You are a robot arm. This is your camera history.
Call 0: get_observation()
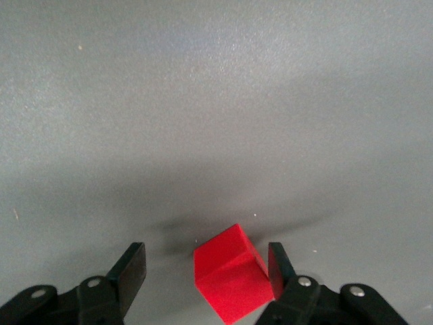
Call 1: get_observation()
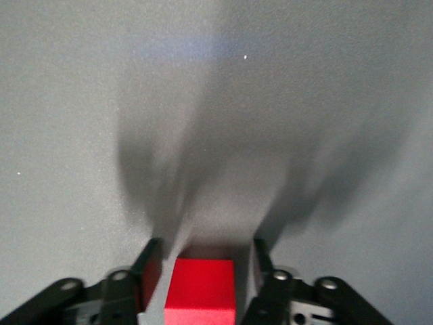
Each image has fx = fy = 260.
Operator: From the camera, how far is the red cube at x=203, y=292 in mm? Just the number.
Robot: 127
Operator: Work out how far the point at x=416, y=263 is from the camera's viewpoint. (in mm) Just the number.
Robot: 155
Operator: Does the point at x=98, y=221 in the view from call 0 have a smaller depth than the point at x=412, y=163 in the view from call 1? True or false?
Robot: False
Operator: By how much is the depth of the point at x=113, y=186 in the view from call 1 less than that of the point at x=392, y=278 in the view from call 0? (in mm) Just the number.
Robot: 59
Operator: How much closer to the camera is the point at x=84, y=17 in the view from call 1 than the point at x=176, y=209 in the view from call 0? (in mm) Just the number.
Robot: 58
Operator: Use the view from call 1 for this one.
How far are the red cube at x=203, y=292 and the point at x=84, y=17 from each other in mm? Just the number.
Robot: 134
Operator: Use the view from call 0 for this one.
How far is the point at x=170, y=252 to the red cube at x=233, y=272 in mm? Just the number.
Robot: 50
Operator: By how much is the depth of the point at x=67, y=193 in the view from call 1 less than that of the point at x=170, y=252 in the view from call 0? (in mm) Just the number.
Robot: 33
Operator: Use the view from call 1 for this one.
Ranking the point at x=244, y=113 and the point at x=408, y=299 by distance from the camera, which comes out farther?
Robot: point at x=408, y=299
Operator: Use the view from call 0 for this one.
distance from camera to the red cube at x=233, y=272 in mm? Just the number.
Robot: 141
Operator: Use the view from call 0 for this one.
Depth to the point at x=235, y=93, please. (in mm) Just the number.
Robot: 157
